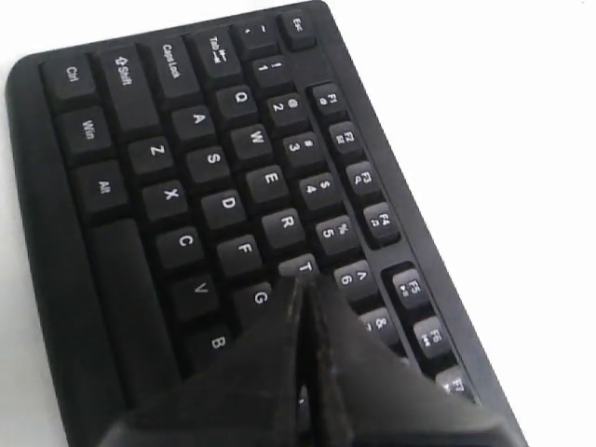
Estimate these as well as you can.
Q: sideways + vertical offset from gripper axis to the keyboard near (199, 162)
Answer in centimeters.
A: left by 3.8 / up by 2.8
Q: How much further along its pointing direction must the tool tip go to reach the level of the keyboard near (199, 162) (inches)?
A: 2.6
